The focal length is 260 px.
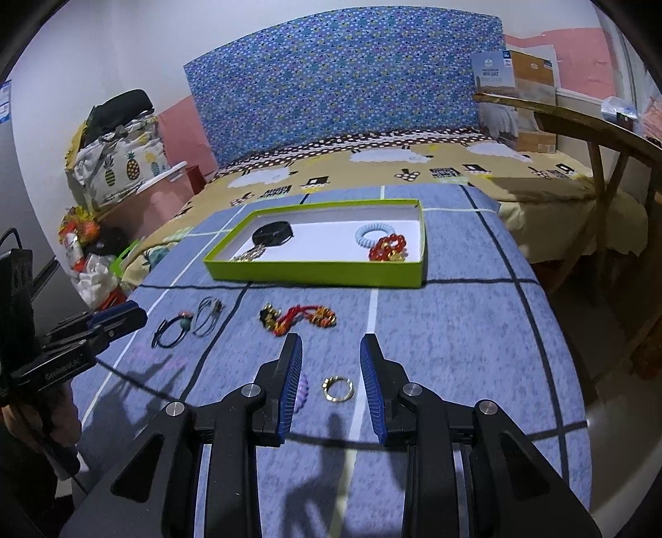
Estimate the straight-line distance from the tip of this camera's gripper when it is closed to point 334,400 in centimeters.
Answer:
7.0

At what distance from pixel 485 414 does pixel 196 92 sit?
72.82 inches

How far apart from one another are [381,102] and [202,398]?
59.09 inches

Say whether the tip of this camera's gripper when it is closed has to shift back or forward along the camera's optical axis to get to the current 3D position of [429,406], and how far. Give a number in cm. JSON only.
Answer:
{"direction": "back", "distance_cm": 6.2}

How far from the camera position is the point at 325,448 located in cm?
14.5

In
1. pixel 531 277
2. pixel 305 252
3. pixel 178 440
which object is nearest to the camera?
pixel 178 440

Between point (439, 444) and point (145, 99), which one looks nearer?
point (439, 444)

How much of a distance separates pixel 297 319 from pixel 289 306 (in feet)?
0.071

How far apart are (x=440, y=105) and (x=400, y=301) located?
143.5 centimetres

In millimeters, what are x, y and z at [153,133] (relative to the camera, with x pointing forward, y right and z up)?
(896, -879, 722)

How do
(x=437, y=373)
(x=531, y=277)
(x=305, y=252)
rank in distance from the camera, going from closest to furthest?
(x=437, y=373) < (x=531, y=277) < (x=305, y=252)

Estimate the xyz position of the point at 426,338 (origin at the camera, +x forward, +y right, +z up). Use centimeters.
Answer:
(20.0, 8.2, -5.1)

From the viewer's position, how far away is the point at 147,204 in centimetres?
93.3

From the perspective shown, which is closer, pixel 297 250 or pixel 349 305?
pixel 349 305

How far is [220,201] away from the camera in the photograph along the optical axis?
85.9 centimetres

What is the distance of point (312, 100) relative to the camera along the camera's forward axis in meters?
1.183

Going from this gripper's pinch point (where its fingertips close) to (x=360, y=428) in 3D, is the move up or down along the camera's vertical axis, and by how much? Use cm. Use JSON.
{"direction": "down", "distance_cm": 6.7}

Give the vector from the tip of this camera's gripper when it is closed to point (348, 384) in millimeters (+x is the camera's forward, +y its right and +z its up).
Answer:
(54, 14, -45)

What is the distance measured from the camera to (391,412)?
0.070 meters

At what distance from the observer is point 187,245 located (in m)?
0.458

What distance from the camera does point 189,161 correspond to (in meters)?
1.423

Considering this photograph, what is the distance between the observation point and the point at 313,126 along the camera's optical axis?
4.213 ft

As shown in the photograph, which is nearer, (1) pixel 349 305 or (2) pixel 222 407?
(2) pixel 222 407

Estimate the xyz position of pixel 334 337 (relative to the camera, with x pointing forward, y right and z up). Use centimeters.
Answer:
(22.2, 0.5, -5.3)

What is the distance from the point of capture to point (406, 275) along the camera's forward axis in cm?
23.9

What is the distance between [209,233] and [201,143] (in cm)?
131.5

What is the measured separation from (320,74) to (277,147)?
1.709ft
